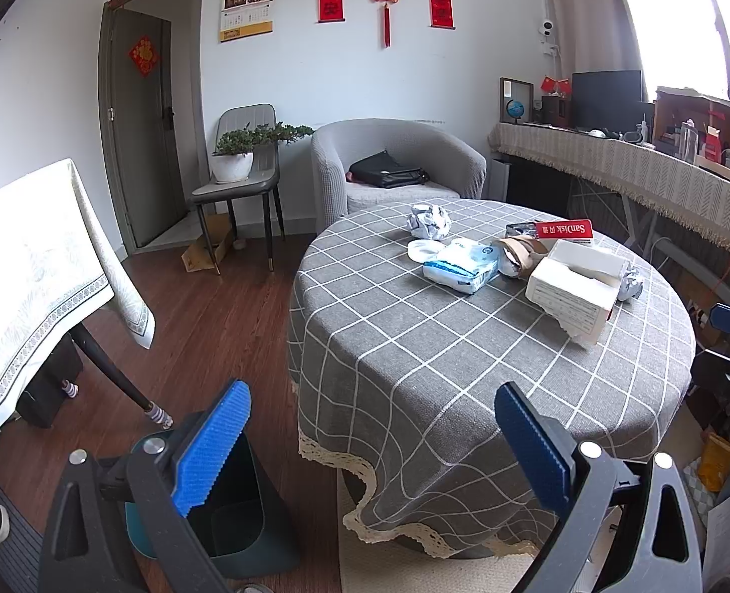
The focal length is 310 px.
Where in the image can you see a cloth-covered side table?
(26, 274)

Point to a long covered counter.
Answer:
(649, 179)

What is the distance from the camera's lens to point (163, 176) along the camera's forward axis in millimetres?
2119

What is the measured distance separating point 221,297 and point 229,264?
329 millimetres

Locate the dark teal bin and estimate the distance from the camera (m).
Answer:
(232, 520), 0.481 m

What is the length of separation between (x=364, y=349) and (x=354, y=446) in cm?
10.7

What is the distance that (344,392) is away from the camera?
8.62 inches

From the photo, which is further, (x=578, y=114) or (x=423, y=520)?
(x=578, y=114)

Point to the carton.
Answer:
(573, 289)

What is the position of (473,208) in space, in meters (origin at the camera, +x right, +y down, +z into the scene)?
(0.185, -0.150, 0.490)

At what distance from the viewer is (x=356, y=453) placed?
9.97 inches

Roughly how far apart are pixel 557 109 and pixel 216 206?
2177 millimetres

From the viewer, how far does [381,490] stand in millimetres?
207

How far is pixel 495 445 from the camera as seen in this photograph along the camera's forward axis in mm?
149

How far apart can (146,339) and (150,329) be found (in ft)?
0.08

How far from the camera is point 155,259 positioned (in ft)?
5.65

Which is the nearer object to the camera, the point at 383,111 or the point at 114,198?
the point at 383,111

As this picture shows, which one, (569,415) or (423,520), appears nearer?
(569,415)

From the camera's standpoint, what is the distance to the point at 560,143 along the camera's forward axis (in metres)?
1.00

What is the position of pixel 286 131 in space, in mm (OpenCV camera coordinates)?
(-393, -816, 1333)

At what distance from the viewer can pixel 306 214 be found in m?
1.77
